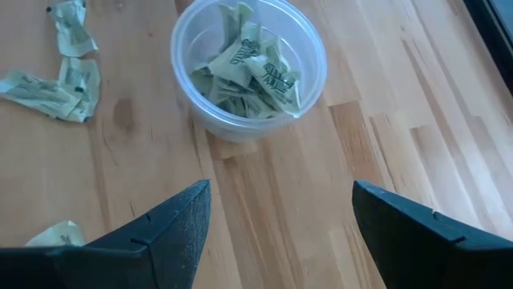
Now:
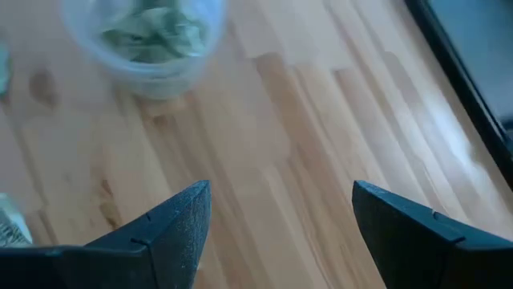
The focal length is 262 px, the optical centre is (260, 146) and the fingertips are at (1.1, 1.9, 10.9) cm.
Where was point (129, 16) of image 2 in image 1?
[227, 62]
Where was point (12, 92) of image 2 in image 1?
[98, 116]
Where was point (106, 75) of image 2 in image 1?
[183, 106]
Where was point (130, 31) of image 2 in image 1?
[225, 77]
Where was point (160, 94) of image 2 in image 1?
[234, 138]
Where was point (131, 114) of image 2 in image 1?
[202, 151]
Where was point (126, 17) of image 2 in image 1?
[224, 63]
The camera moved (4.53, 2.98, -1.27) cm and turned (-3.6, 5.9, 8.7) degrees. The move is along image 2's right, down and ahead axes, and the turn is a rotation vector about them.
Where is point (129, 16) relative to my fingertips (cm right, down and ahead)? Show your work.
In image 1: (227, 62)
Lens distortion: small
With the camera's turn undone = (227, 62) rotated by (3.6, -5.9, -8.7) degrees = (184, 50)
Disparity in x = 184 - 129 = 55 px
Pixels from centre = 184 - 260 = -76 px
Depth = (focal length * move right - pixels from centre * move ahead) / disparity = (262 * 4.53 - (-76) * (-1.27)) / 55 = (1186.86 - 96.52) / 55 = 1090.34 / 55 = 19.8 cm
Right of the camera ≈ -10.1 cm
Down from the camera ≈ -9.9 cm
From the fingertips = (right, down, depth) - fingertips = (-10.1, -9.9, 19.8) - (1.1, 1.9, 10.9) = (-11.2, -11.8, 8.9) cm
Between the fingers? no
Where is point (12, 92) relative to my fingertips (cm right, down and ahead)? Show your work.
In image 1: (98, 116)
Lens distortion: small
With the camera's turn undone = (98, 116) rotated by (3.6, -5.9, -8.7) degrees = (53, 126)
Disparity in x = 53 - 12 = 41 px
Pixels from centre = 53 - 260 = -207 px
Depth = (focal length * move right - pixels from centre * move ahead) / disparity = (262 * 4.53 - (-207) * (-1.27)) / 41 = (1186.86 - 262.89) / 41 = 923.97 / 41 = 22.5 cm
Right of the camera ≈ -21.6 cm
Down from the camera ≈ -4.7 cm
From the fingertips = (right, down, depth) - fingertips = (-21.6, -4.7, 22.5) - (1.1, 1.9, 10.9) = (-22.7, -6.6, 11.6) cm
Between the fingers? no
